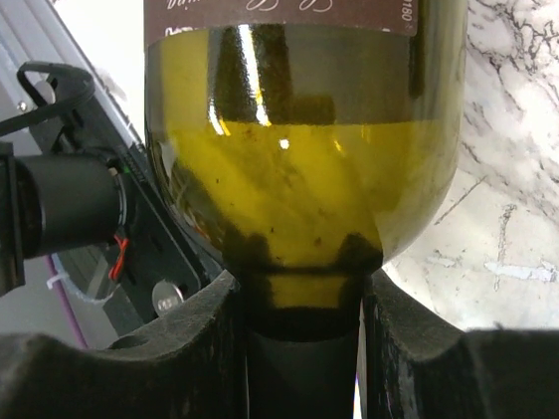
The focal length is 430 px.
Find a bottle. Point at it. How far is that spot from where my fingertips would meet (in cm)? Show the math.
Where the fingertips would meet: pixel (310, 258), depth: about 14.9 cm
Bottle: pixel (303, 72), depth: about 8.3 cm
Forward = object depth - fingertip depth = 8.3 - 14.9 = -6.6 cm
Right of the fingertips: about 0.1 cm
Down from the fingertips: about -4.4 cm
Straight-line distance = sqrt(forward^2 + right^2 + down^2) = sqrt((-6.6)^2 + 0.1^2 + (-4.4)^2) = 7.9 cm
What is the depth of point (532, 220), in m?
0.18
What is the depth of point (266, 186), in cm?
8.8
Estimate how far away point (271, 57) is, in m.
0.08
